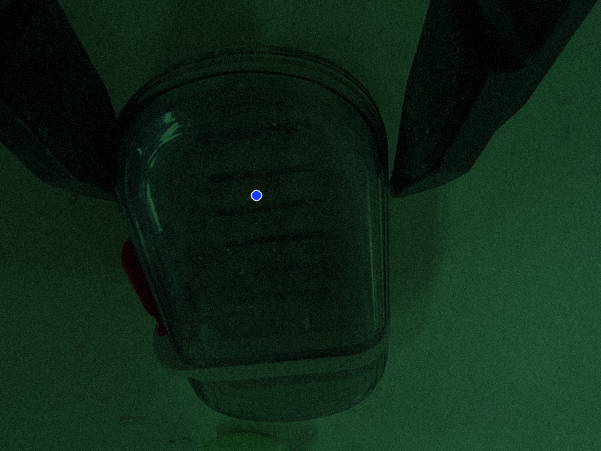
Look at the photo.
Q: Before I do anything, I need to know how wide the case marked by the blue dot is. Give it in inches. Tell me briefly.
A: Around 2.5 inches, I'd say.
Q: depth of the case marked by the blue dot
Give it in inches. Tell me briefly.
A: Estimated at 3.4 inches.
